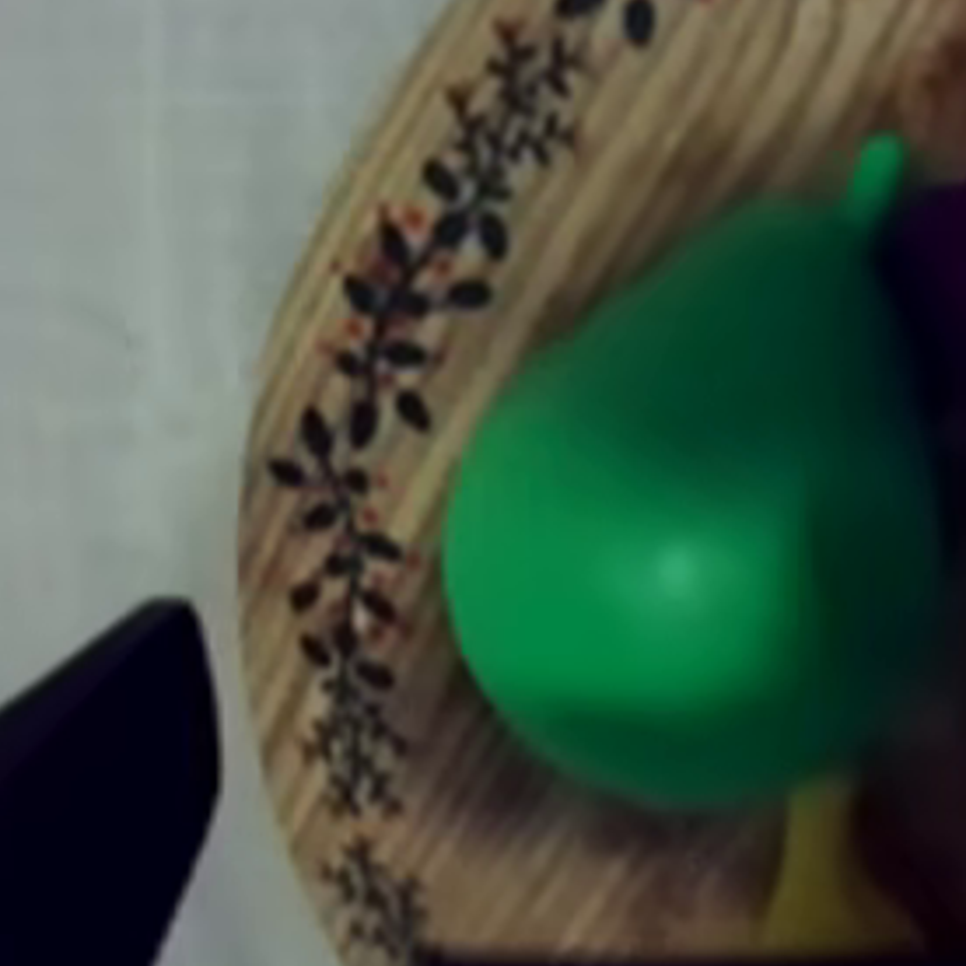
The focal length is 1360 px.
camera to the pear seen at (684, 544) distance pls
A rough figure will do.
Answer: approximately 6 in
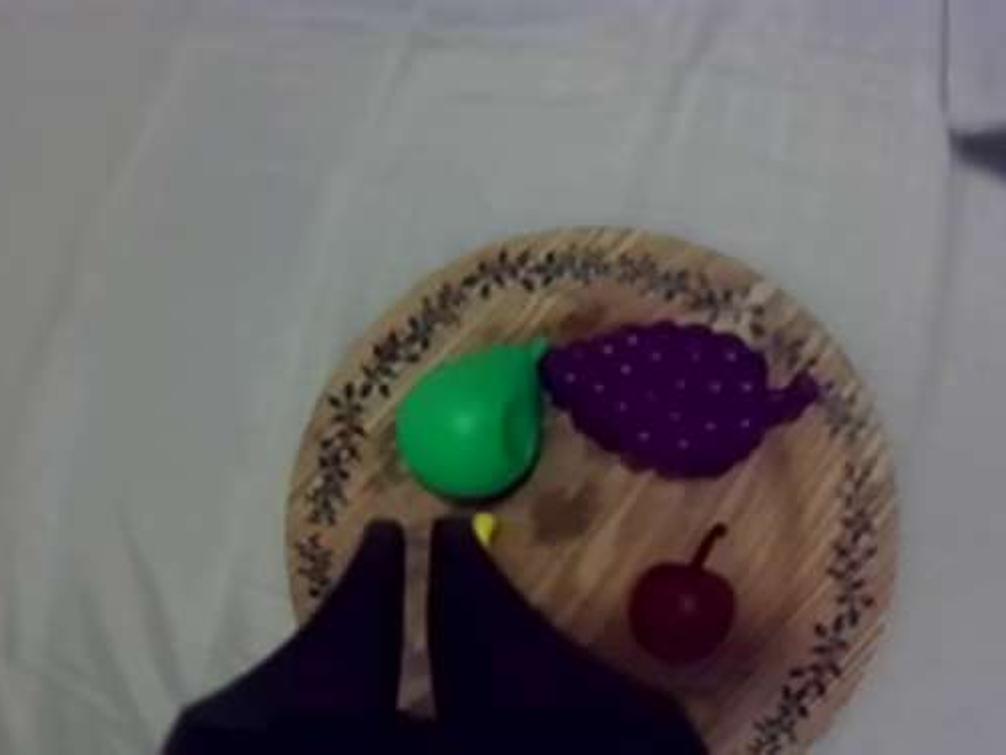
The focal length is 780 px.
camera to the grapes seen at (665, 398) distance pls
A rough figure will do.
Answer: approximately 13 in
